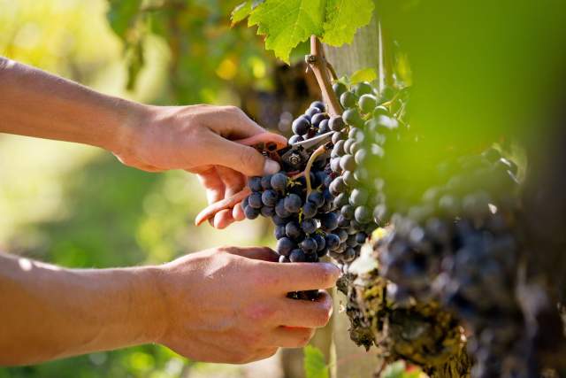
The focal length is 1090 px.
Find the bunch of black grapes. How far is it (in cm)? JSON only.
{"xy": [297, 204], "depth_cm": 88.8}
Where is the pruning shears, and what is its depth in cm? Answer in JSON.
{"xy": [272, 152], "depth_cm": 95.9}
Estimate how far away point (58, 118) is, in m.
1.098
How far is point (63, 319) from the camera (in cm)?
85.1
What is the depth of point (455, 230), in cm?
70.2
